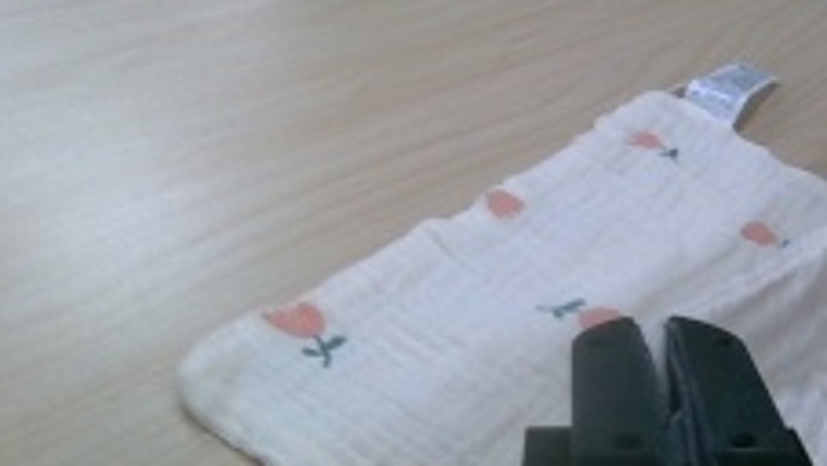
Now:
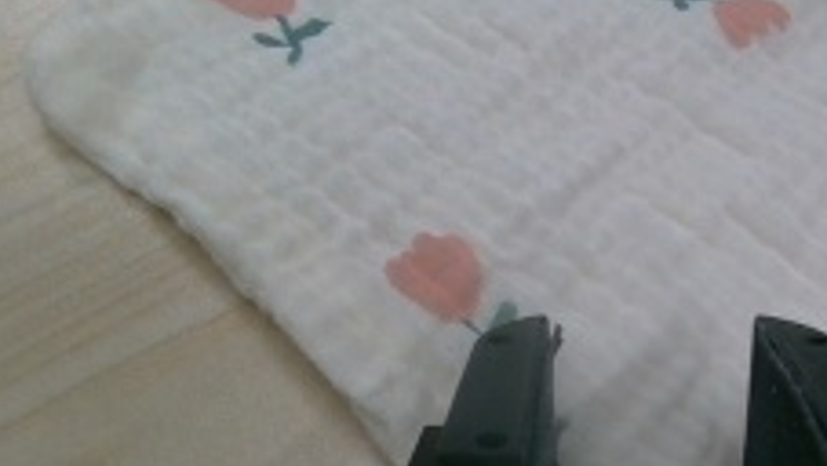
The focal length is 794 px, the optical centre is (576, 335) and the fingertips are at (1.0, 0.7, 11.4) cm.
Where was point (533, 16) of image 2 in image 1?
[468, 328]
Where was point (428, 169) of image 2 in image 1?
[407, 429]
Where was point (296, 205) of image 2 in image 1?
[333, 454]
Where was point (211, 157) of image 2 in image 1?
[283, 428]
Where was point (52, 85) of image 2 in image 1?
[196, 390]
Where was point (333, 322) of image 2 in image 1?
out of view
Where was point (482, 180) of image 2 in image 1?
[439, 435]
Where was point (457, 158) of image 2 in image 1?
[424, 422]
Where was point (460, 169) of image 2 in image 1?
[426, 429]
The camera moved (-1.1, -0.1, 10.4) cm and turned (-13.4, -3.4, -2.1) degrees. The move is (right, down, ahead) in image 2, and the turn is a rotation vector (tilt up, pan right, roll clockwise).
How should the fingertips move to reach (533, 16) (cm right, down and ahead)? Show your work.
Same point in image 1: (468, 328)
Lens distortion: small
With the camera's turn undone = (468, 328) rotated by (13.4, 3.4, 2.1) degrees = (517, 136)
Parallax in y = 136 - 16 = 120 px
Pixels from centre = 136 - 335 = -199 px
Depth = (focal length * move down - pixels from centre * move ahead) / parallax = (794 * (-0.1) - (-199) * 10.4) / 120 = (-79.4 - (-2069.6)) / 120 = 1990.2 / 120 = 16.6 cm
Right of the camera = (x - centre x) * depth / focal length = (533 - 576) * 16.6 / 794 = -0.9 cm
Down from the camera = (y - centre y) * depth / focal length = (16 - 335) * 16.6 / 794 = -6.7 cm
Offset = (right, down, depth) - fingertips = (-0.9, -6.7, 16.6) - (1.0, 0.7, 11.4) = (-1.9, -7.4, 5.2) cm
If I closed now, would that point be between the fingertips? no
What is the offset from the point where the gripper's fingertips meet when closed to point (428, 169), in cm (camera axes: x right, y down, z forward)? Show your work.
Same point in image 1: (407, 429)
Lens distortion: small
With the camera's turn undone = (407, 429) rotated by (13.4, 3.4, 2.1) degrees = (456, 237)
Parallax in y = 237 - 169 = 68 px
Pixels from centre = 237 - 335 = -98 px
Depth = (focal length * move down - pixels from centre * move ahead) / parallax = (794 * (-0.1) - (-98) * 10.4) / 68 = (-79.4 - (-1019.2)) / 68 = 939.8 / 68 = 13.8 cm
Right of the camera = (x - centre x) * depth / focal length = (428 - 576) * 13.8 / 794 = -2.6 cm
Down from the camera = (y - centre y) * depth / focal length = (169 - 335) * 13.8 / 794 = -2.9 cm
Offset = (right, down, depth) - fingertips = (-2.6, -2.9, 13.8) - (1.0, 0.7, 11.4) = (-3.6, -3.6, 2.4) cm
If I closed now, would that point be between the fingertips? no
